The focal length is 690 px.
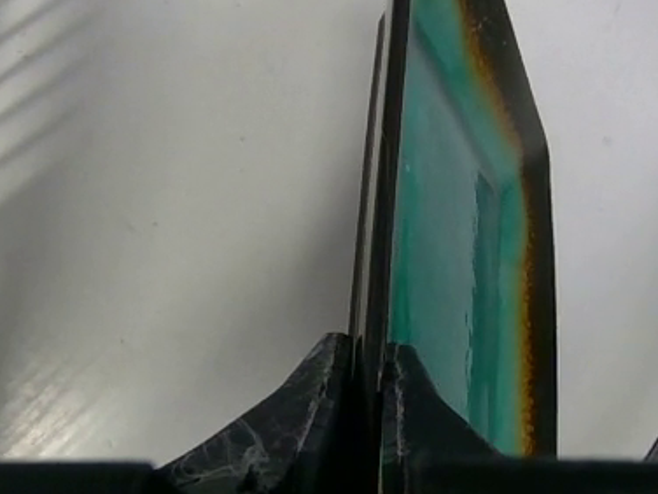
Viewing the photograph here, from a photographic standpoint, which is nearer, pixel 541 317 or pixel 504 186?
pixel 504 186

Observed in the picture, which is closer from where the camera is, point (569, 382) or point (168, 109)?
point (168, 109)

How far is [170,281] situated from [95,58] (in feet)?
0.31

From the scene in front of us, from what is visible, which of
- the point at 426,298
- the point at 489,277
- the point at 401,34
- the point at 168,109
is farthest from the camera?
the point at 168,109

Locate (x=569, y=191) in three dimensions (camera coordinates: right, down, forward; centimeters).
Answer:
(12.2, -2.8, 33.9)

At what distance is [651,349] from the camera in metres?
0.33

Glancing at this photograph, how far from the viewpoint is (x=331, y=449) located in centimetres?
9.0

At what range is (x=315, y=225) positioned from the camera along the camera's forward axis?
298mm

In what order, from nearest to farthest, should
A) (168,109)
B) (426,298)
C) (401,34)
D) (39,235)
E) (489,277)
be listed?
(401,34), (426,298), (489,277), (39,235), (168,109)

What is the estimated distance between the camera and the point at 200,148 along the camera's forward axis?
29.1 cm

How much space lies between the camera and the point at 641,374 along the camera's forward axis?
32.9 cm

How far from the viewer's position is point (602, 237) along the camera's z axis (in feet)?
1.11

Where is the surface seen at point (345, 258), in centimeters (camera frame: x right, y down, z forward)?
(0.8, 0.5, 29.8)

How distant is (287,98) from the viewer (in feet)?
1.00

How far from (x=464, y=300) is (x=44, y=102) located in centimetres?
17.9

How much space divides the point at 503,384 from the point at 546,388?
2.30 inches

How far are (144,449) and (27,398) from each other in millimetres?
45

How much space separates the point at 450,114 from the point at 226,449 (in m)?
0.15

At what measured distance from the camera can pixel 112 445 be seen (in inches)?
10.16

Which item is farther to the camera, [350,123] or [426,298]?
[350,123]

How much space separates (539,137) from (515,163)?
0.04 m

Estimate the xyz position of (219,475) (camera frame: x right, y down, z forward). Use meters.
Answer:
(-0.012, 0.025, 0.075)

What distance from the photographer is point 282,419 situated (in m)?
0.10
